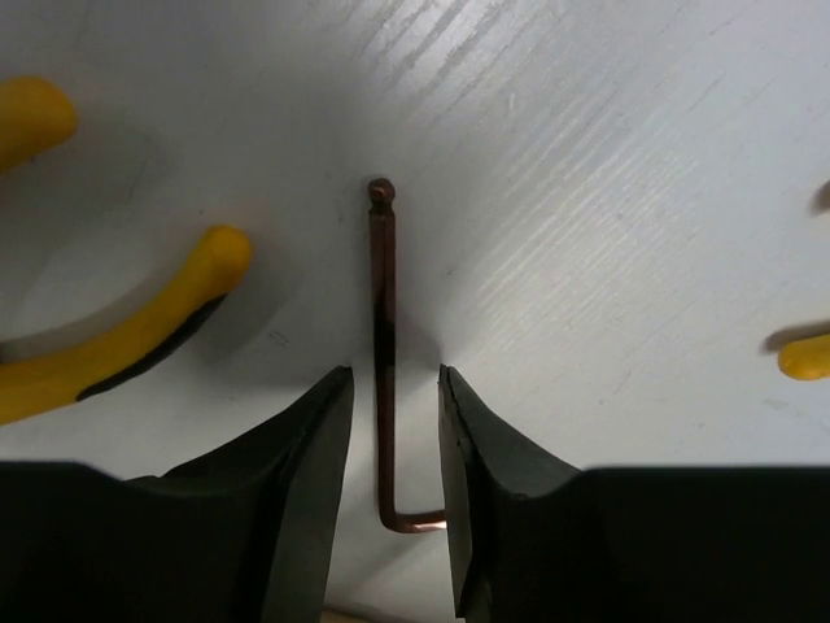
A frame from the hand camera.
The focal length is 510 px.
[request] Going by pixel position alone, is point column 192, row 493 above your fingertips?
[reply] no
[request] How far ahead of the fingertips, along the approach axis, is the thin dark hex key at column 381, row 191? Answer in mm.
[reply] 12 millimetres
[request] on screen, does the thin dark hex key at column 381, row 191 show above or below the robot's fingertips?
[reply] above
